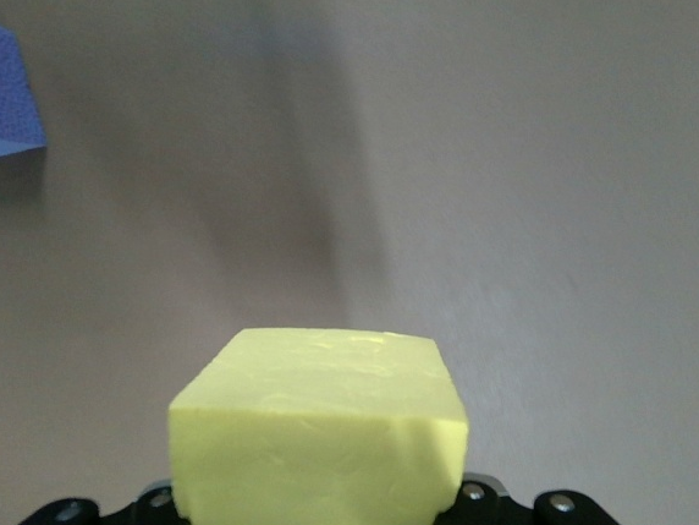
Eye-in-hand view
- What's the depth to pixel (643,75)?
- 0.238 metres
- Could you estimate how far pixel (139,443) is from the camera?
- 0.281 metres
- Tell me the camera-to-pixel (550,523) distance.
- 0.096 metres
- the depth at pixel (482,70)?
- 0.241 metres
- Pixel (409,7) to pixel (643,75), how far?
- 0.124 metres
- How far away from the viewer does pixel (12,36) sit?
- 0.245 metres
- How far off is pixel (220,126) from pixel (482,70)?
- 0.138 metres
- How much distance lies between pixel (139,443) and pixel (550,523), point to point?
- 0.255 metres
